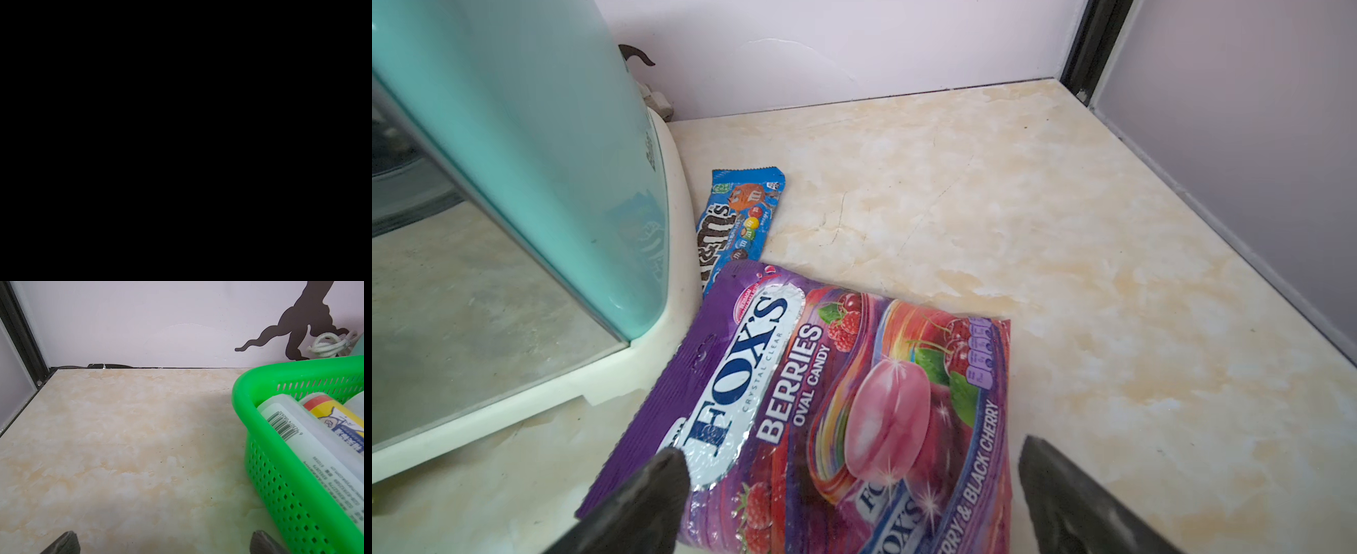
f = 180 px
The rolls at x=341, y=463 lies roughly 4.9 inches from the fingertips.
